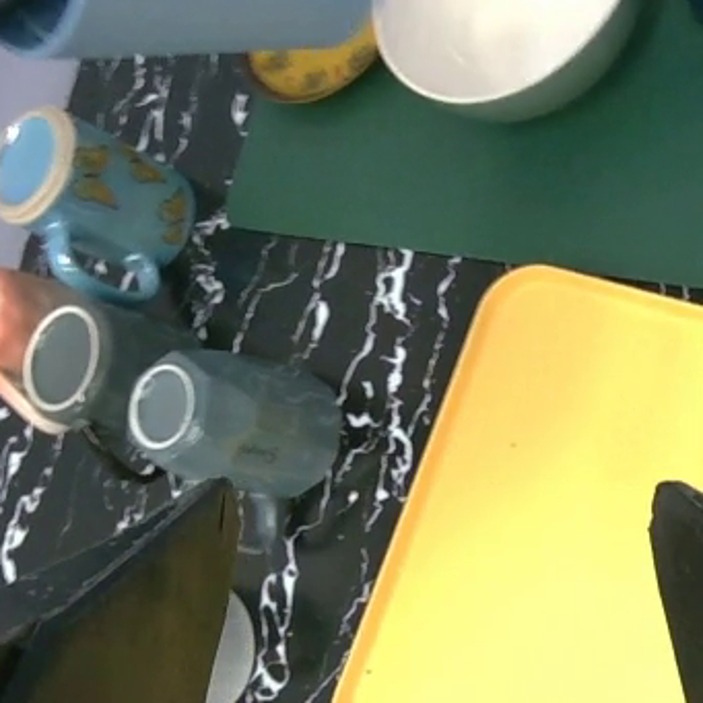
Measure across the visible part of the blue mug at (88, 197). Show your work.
Real size ≈ 9.7 cm
Edge pixels: (51, 266), (118, 143)
Size in the image = sqrt((118 - 51)^2 + (266 - 143)^2) = 140 px
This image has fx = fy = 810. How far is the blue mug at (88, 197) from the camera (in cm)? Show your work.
Depth = focal length * real size / size in the image = 810 * 9.7 / 140 = 56.1 cm
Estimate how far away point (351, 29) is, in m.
0.319
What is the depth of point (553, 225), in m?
0.468
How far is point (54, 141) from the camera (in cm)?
51.9
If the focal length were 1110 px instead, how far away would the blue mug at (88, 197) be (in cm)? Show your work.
Depth = focal length * real size / size in the image = 1110 * 9.7 / 140 = 76.9 cm
